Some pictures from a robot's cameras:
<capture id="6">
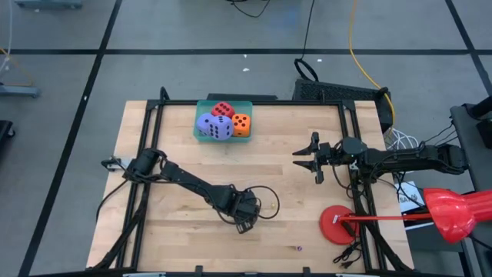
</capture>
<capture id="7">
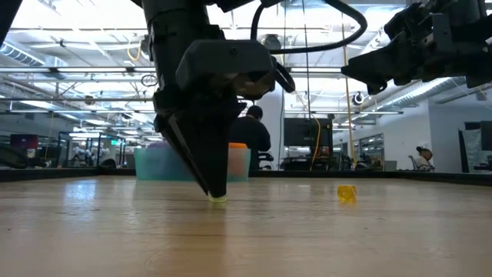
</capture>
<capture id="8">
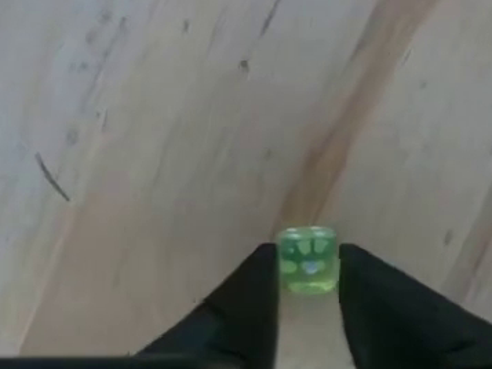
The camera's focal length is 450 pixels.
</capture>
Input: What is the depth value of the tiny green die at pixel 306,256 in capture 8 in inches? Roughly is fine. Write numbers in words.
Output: four inches
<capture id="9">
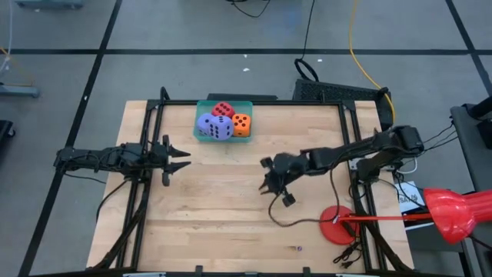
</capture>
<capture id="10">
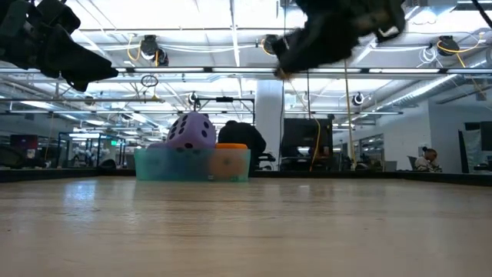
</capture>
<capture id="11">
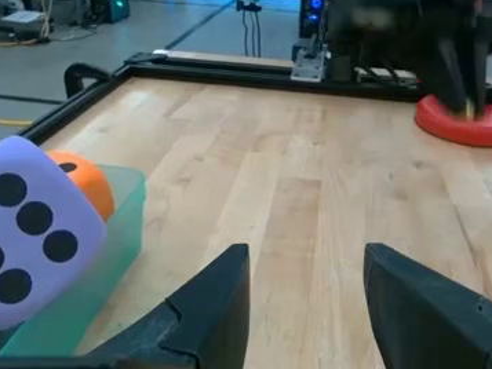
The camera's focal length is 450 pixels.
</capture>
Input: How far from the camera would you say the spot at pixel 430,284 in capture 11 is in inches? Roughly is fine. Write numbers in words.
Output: three inches
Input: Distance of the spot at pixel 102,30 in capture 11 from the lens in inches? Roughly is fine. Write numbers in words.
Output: one hundred seventy-seven inches
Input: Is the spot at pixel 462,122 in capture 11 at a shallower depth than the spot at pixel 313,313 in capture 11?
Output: no
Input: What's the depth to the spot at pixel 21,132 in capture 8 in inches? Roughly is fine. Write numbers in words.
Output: four inches
